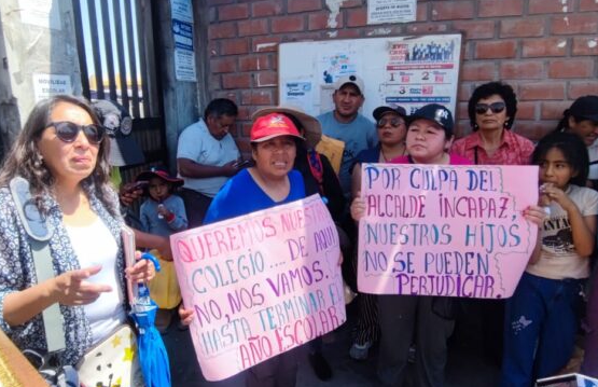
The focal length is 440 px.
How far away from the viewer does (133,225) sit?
3119 mm

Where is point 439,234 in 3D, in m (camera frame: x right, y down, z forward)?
(0.77, 0.23, 2.50)

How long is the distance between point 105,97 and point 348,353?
285 centimetres

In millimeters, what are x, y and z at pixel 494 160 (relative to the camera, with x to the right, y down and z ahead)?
(1203, -202, 2831)

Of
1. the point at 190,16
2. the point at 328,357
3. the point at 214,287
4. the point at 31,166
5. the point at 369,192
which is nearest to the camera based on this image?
the point at 31,166

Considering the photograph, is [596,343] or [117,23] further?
[117,23]

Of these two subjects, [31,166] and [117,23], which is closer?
[31,166]

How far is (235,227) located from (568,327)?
1.99m

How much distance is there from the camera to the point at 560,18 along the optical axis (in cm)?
329

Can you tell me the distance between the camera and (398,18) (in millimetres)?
3584

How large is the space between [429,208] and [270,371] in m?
1.26

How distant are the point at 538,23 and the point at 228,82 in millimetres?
2520

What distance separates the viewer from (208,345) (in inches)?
80.8

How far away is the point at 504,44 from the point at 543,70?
33 cm

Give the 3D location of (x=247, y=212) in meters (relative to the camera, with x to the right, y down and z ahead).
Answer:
(-0.27, 0.10, 2.27)

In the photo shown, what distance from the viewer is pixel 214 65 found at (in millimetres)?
4202

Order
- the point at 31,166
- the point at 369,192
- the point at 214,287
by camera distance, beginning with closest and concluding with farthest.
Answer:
the point at 31,166
the point at 214,287
the point at 369,192

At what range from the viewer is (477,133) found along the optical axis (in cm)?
293

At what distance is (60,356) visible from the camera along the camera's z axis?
59.9 inches

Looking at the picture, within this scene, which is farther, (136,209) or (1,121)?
(136,209)

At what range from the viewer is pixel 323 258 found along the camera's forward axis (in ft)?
7.89

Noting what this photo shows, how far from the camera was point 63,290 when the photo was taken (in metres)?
1.37

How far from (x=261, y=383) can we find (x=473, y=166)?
5.43 feet
